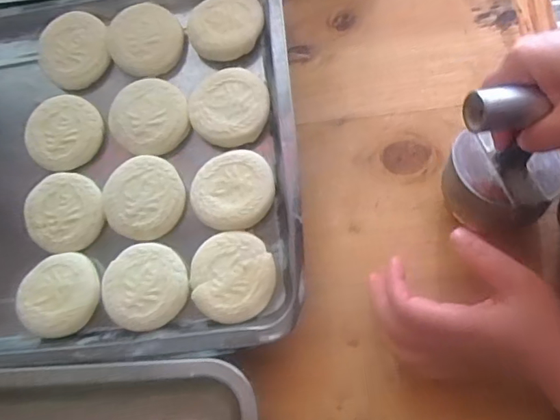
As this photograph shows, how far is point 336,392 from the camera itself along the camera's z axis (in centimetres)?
40.7

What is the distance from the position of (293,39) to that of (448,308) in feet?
0.941

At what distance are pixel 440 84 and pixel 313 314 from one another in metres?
0.233

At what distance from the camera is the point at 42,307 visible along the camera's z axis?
419 mm

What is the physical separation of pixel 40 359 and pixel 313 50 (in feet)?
1.171

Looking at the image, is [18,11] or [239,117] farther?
[18,11]

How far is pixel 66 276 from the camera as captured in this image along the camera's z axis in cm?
42.4

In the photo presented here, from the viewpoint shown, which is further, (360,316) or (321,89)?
(321,89)

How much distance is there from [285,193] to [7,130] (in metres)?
0.293

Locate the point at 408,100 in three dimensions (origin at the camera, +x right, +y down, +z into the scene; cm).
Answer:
(11.5, -9.8, 45.6)

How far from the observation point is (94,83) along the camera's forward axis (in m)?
0.480

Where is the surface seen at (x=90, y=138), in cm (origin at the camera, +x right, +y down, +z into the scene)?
(-17.0, -6.4, 45.6)

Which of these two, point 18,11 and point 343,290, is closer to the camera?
point 343,290

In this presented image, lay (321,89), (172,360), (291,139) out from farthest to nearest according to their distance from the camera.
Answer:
(321,89), (291,139), (172,360)

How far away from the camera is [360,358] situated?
1.341 ft

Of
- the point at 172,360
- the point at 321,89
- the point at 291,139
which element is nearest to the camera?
the point at 172,360

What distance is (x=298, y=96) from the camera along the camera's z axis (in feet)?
1.544

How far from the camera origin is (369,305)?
413 mm

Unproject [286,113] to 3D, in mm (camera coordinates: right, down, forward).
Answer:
(6, -81, 431)

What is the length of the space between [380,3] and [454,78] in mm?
103

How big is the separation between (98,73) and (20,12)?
0.109 m

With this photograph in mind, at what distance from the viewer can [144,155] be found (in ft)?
1.461

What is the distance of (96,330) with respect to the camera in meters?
0.425
